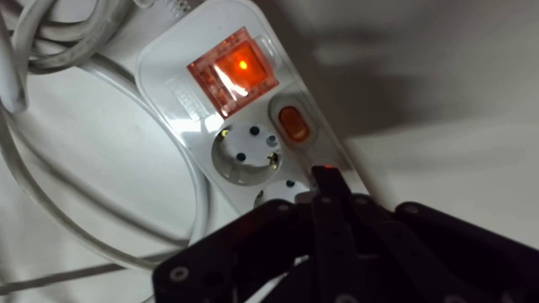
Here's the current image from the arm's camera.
The length of the small switch is what in centimeters? Reply in plain English.
Answer:
The actual length of the small switch is close to 2.2 centimeters.
Teleop here, how wide is the small switch so I can set the jaws in centimeters? Reply in plain English.
Answer:
The small switch measures 1.2 centimeters across.
Quick one: depth of the small switch in centimeters? Reply in plain English.
Answer:
Along the camera's viewing axis, the small switch is 16.8 centimeters out.
